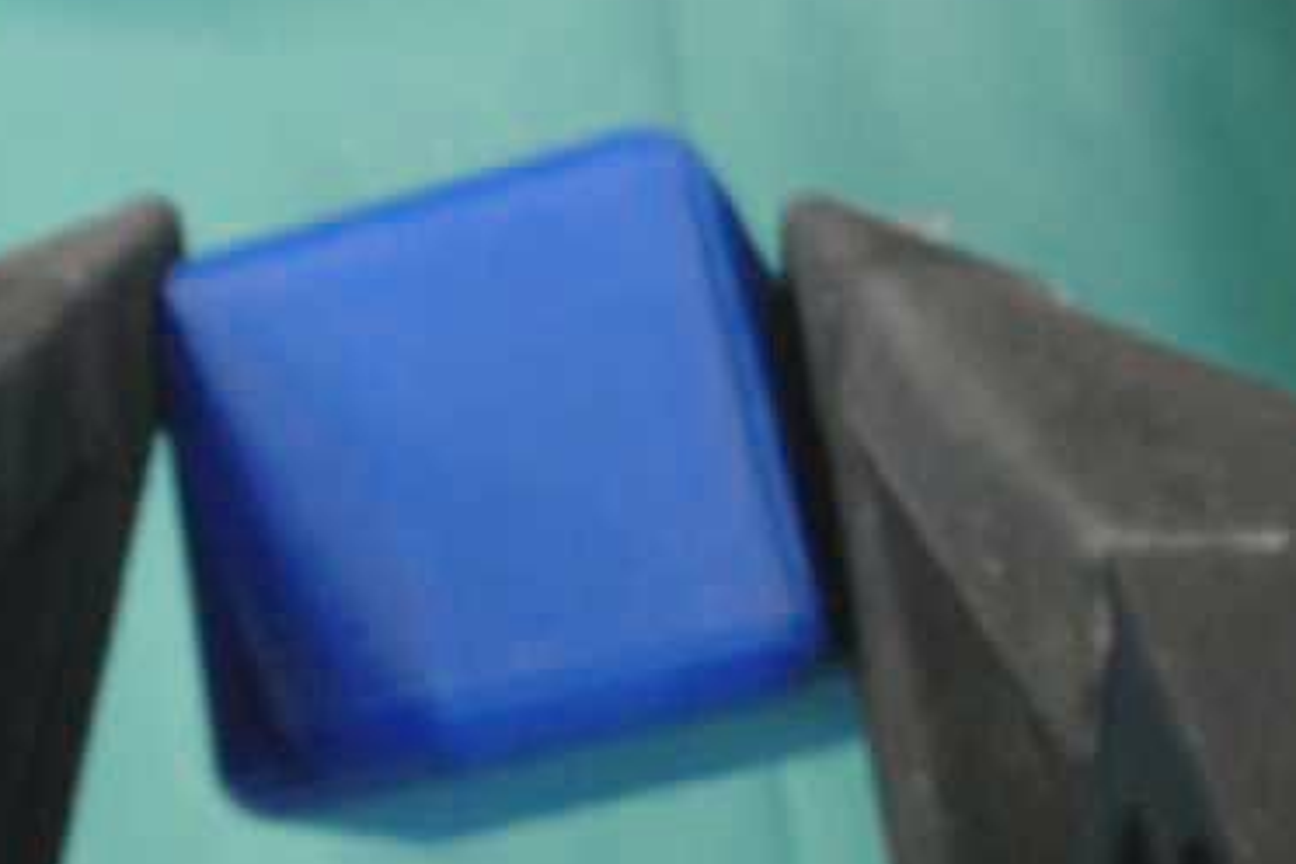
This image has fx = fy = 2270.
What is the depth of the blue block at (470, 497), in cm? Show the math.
Real size ≈ 3.8 cm
Opposite edges: (185, 561), (804, 423)
Size in the image = √((804 − 185)² + (561 − 423)²) = 634 px
Distance from the camera = focal length × real size / size in the image = 2270 × 3.8 / 634 = 13.6 cm
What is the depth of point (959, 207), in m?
0.52
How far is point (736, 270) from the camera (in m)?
0.14
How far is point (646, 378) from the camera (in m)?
0.13
